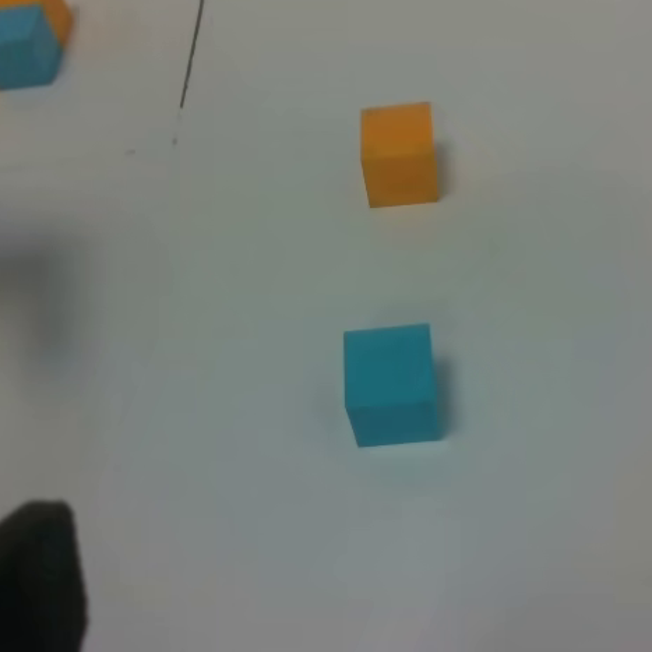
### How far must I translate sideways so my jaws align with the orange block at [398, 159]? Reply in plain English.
Roughly 3.4 centimeters right for the orange block at [398, 159].

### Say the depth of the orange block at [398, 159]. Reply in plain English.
Around 46.1 centimeters.

